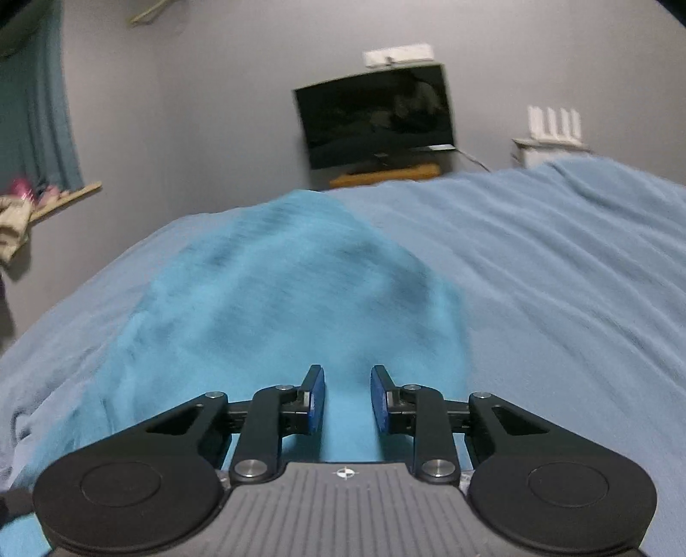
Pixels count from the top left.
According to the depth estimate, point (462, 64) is 1.39 meters from the camera.
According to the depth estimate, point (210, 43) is 1.57 meters from the camera.
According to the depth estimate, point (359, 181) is 1.72 meters from the camera.
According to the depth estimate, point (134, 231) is 1.66 meters from the camera.
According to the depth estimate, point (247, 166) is 2.01 meters from the camera.
